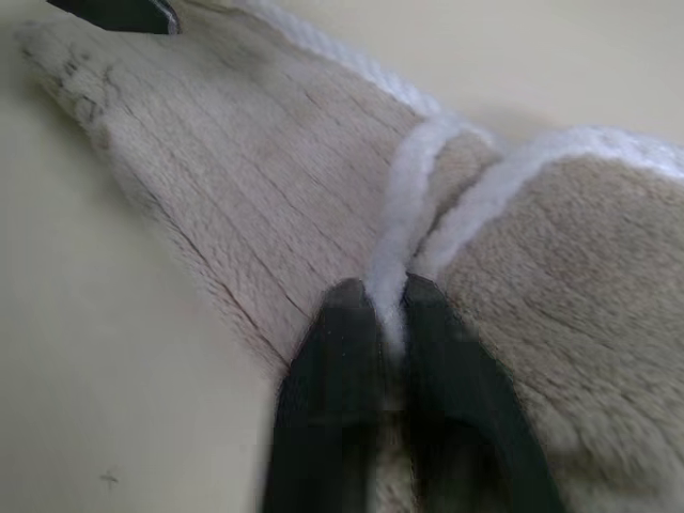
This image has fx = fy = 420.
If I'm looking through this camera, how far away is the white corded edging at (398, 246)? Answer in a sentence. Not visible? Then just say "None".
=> The white corded edging at (398, 246) sits about 98mm away.
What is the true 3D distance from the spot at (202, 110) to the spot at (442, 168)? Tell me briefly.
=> Roughly 90mm in a straight line.
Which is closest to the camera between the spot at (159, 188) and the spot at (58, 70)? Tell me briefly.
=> Should be the spot at (159, 188).
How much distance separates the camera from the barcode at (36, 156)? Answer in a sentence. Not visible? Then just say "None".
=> None
